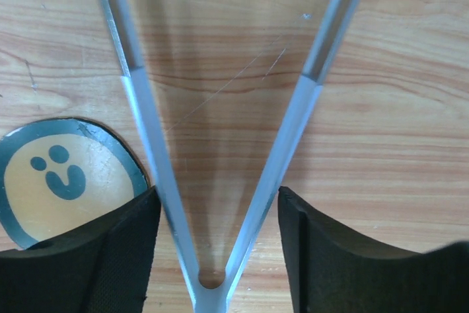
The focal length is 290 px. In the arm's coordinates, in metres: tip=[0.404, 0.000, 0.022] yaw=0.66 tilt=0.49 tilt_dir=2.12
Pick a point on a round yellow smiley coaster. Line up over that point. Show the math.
Round yellow smiley coaster: at (60, 177)
Going straight down, the gripper lands at: (220, 187)
Gap right in the image ≈ -0.083 m
Gap up in the image ≈ 0.009 m
Image right, in the arm's axes = (cos(yaw), sin(yaw)) = (cos(0.66), sin(0.66)) = (0.790, 0.613)
Image up, in the arm's axes = (-sin(yaw), cos(yaw)) = (-0.613, 0.790)
Move = gap right × image right + gap up × image up = -0.083 × (0.790, 0.613) + 0.009 × (-0.613, 0.790) = (-0.071, -0.044) m
Target = tip + move = (0.404, 0.000) + (-0.071, -0.044) = (0.333, -0.044) m
Length of the move = √((-0.071)² + (-0.044)²) = 0.084 m
Lined up before the move (within 0.02 m)? 0.084 ≥ 0.02, so no
